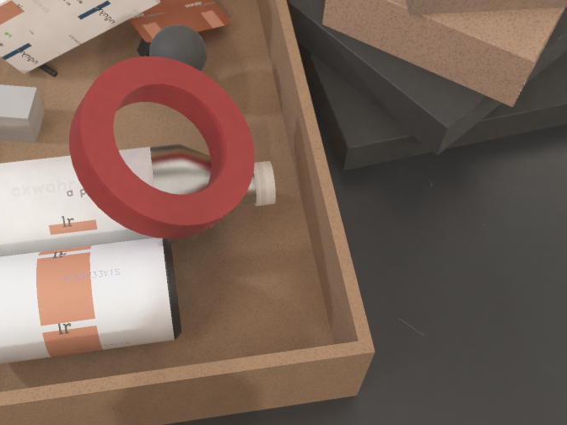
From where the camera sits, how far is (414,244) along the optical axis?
57.7 centimetres

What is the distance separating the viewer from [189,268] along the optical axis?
1.813 ft

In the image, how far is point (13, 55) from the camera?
0.610 m

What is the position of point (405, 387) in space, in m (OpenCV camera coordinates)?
(0.079, 0.114, 0.520)

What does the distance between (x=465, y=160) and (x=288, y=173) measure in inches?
5.43

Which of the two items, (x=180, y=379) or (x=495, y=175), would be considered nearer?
(x=180, y=379)

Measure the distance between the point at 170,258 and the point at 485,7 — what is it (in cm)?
27.1

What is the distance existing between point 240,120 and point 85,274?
0.142 m

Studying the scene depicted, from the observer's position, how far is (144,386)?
435 mm

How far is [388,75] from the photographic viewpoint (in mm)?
576

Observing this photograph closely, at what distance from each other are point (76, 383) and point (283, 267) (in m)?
0.178

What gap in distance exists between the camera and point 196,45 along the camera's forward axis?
1.898 feet

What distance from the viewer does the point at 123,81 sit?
0.488m

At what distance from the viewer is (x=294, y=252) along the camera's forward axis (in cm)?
56.4

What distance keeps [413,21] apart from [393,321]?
20.6cm

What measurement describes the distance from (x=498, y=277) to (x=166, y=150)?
24.8 cm

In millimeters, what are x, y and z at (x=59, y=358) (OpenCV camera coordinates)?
(-145, 95, 513)

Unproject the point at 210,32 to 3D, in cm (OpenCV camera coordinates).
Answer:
(-6.2, -15.2, 67.0)

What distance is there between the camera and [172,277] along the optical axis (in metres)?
0.479
